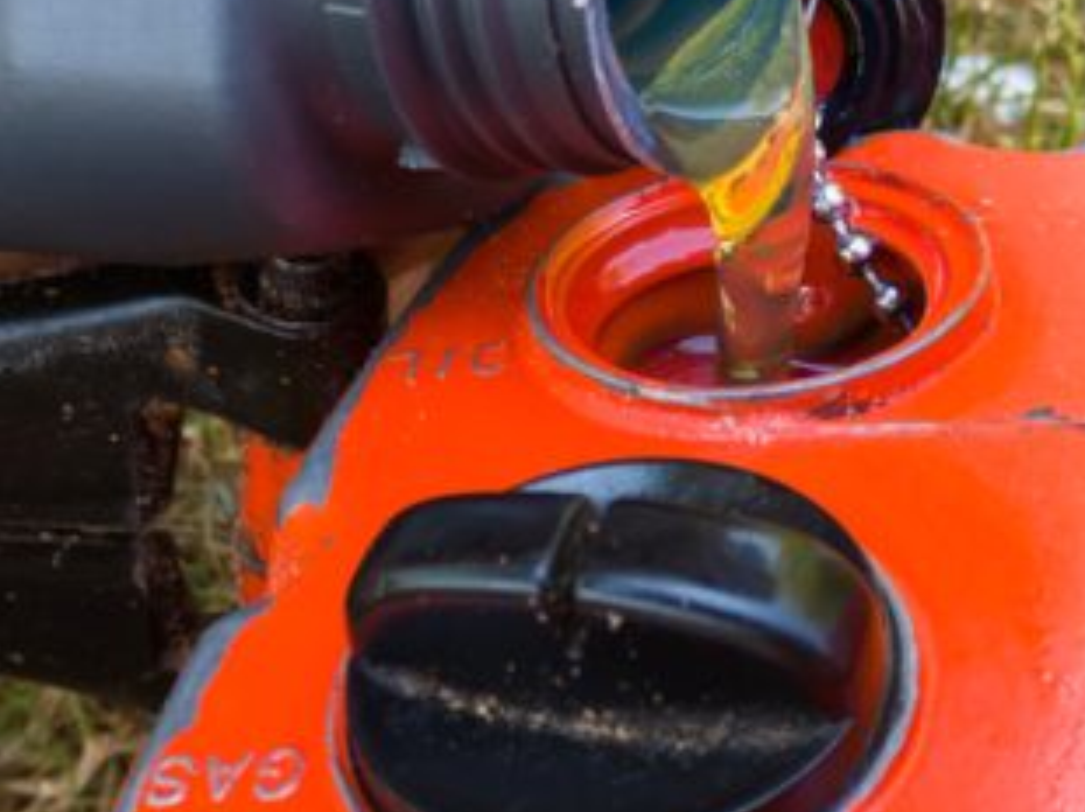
What's the depth of the black fuel cap @ (617, 680) in this frame (cm)?
28.1 cm.
